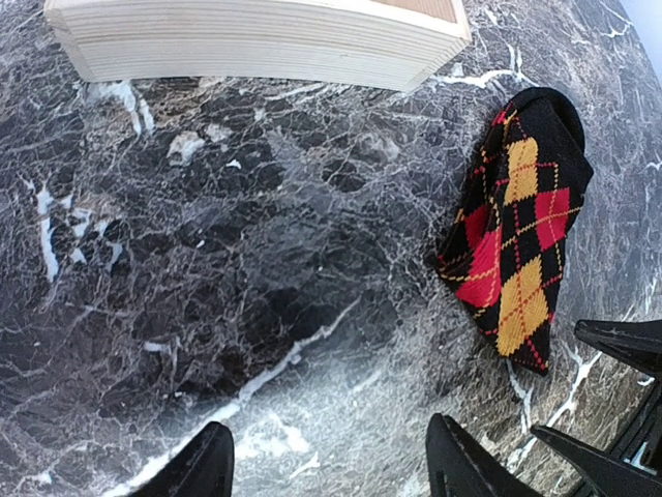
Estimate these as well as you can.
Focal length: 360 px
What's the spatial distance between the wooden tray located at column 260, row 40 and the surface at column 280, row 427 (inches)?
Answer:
6
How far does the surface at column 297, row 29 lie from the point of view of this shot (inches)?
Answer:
4
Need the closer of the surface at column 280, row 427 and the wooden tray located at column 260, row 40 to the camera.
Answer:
wooden tray located at column 260, row 40
